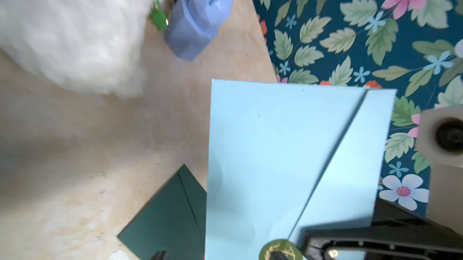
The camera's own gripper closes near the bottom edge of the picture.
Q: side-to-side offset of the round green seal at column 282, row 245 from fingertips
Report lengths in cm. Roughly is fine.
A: right by 4 centimeters
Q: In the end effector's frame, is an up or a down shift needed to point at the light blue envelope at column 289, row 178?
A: up
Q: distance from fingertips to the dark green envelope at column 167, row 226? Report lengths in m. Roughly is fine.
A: about 0.14 meters
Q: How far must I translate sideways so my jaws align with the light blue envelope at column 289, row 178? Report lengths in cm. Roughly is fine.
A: right by 4 centimeters
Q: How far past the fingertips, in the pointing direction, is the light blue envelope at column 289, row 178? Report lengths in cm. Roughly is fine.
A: about 3 centimeters
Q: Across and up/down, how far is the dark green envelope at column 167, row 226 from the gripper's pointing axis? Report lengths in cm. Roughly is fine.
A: left by 6 centimeters / down by 8 centimeters
